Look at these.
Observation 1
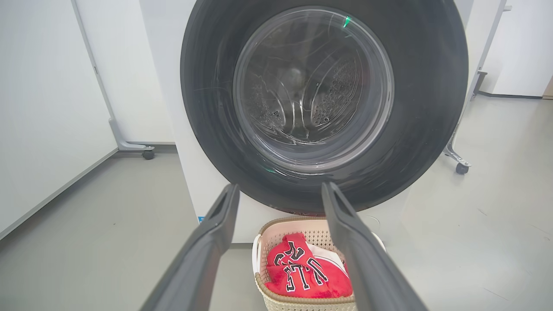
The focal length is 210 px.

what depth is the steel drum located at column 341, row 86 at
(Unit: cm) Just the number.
43.1
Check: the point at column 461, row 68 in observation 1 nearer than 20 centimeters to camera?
No.
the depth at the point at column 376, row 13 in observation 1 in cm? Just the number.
32.7
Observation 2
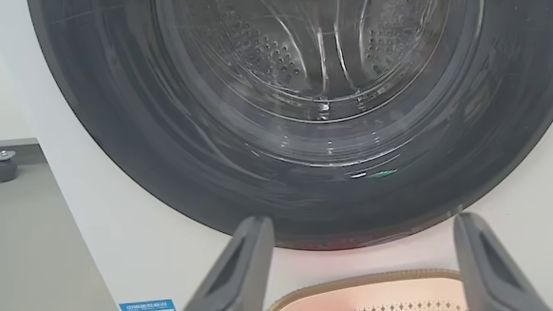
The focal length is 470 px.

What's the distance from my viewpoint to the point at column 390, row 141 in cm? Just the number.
46.3
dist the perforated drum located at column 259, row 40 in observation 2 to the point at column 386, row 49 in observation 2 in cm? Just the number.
12.2
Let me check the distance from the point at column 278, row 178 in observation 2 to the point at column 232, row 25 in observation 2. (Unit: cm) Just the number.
15.1
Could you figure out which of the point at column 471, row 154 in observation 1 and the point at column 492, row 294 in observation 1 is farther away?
point at column 471, row 154 in observation 1
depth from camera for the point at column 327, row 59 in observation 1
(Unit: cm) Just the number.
40.6
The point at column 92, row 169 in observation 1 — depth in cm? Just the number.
100.2
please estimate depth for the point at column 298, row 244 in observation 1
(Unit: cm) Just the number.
46.9
